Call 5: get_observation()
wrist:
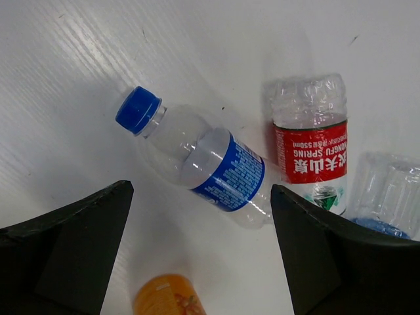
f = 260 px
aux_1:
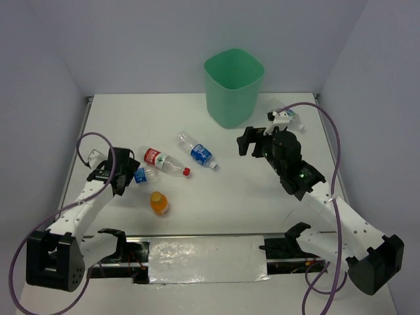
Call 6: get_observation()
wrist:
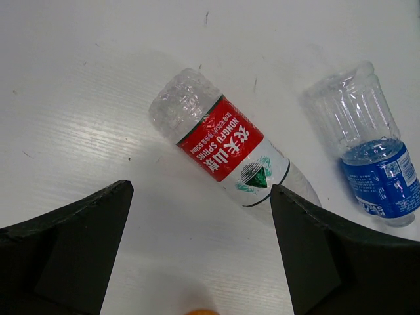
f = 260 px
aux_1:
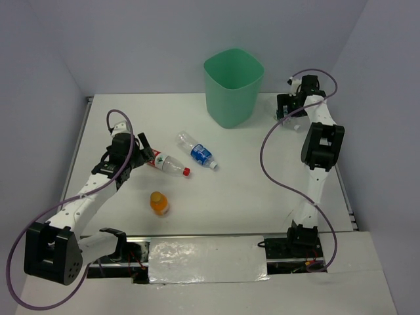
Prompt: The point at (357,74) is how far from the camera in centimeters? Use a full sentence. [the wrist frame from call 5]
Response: Looking through the camera, the point at (357,74) is about 28.4 cm away.

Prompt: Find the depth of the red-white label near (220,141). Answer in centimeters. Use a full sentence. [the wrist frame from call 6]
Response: The z-distance from the camera to the red-white label near (220,141) is 20.9 cm.

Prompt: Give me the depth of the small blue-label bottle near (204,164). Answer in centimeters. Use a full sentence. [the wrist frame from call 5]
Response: The image puts the small blue-label bottle near (204,164) at a depth of 18.1 cm.

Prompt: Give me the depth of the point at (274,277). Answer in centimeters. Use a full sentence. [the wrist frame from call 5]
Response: Looking through the camera, the point at (274,277) is about 31.2 cm away.

